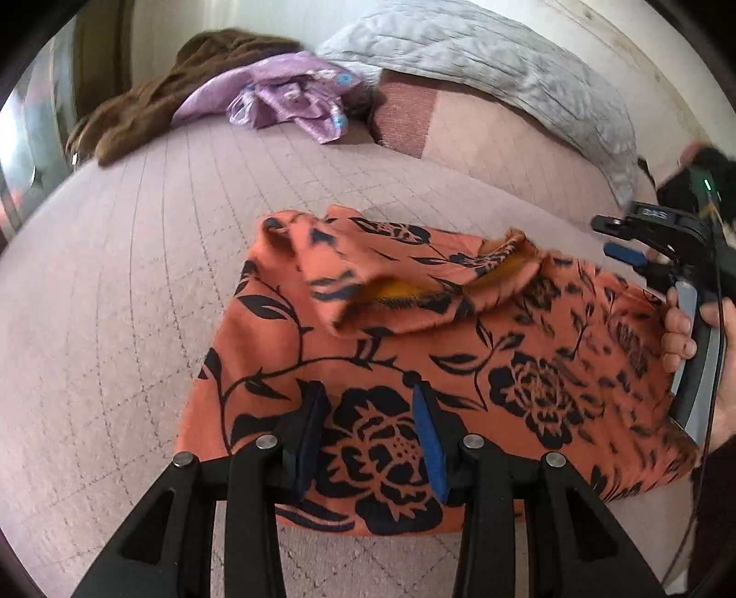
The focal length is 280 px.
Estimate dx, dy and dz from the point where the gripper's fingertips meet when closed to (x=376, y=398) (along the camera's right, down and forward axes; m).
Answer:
(0.006, 0.008, 0.012)

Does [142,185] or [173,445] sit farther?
[142,185]

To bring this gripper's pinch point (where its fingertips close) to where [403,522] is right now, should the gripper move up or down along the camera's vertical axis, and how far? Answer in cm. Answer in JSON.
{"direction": "down", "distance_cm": 6.1}

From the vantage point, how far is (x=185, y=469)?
0.062 m

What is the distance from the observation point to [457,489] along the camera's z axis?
0.214 feet

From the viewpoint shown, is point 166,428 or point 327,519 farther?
point 166,428

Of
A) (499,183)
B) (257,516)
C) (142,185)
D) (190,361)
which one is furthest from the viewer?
(499,183)

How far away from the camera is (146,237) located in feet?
0.724

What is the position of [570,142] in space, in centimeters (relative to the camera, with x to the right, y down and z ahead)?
(34.3, -29.3, 30.9)

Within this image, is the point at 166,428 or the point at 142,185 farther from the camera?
the point at 142,185

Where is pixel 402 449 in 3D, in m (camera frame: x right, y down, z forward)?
(0.018, 0.065, 0.127)

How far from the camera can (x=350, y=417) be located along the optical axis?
134mm

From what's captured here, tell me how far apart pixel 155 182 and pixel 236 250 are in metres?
0.232

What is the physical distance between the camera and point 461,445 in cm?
7.7

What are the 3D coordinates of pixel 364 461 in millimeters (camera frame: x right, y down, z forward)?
(-1, 68, 121)

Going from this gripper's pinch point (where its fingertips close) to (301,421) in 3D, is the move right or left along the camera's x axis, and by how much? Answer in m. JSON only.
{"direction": "left", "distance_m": 0.022}

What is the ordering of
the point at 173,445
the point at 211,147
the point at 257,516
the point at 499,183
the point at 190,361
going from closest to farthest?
the point at 257,516 → the point at 173,445 → the point at 190,361 → the point at 211,147 → the point at 499,183

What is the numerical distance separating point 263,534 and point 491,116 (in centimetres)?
54.0

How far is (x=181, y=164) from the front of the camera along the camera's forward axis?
0.312 metres

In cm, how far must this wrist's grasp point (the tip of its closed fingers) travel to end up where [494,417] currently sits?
8.3

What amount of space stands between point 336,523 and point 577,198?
0.611 metres

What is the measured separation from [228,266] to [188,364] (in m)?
0.094

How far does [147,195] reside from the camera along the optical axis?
0.873 feet

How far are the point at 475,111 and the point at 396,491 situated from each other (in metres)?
0.512

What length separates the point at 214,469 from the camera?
0.227 feet

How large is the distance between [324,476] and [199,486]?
0.065 m

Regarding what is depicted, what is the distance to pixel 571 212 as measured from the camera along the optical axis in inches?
16.52
